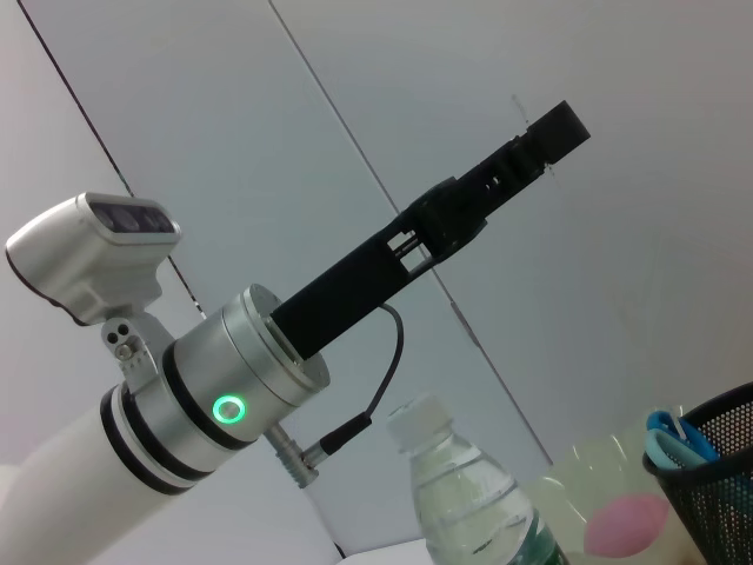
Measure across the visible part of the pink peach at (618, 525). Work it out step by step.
Physical size: about 4.8 cm
Opposite edges: (586, 525), (664, 525)
Size in pixels = 664 - 586 = 78 px
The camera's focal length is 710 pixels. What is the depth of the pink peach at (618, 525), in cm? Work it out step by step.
Depth = focal length * physical size / size in pixels = 710 * 4.8 / 78 = 43.7 cm
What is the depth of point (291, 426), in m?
0.915
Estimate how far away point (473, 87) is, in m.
0.572
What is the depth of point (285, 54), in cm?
69.2
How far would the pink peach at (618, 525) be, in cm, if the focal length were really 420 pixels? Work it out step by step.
Depth = focal length * physical size / size in pixels = 420 * 4.8 / 78 = 25.8 cm
